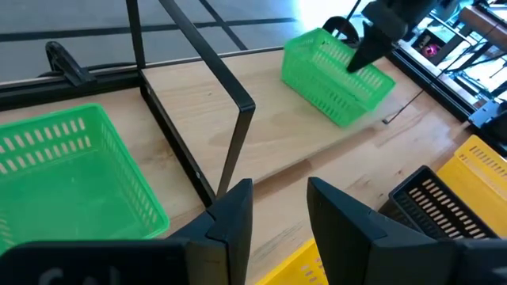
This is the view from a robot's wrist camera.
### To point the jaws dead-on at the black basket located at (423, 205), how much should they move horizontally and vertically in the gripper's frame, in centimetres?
Right: 24.5 cm / down: 16.4 cm.

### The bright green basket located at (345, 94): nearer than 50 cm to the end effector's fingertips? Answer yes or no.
Yes.

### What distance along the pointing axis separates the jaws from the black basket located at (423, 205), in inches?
~9.4 in.

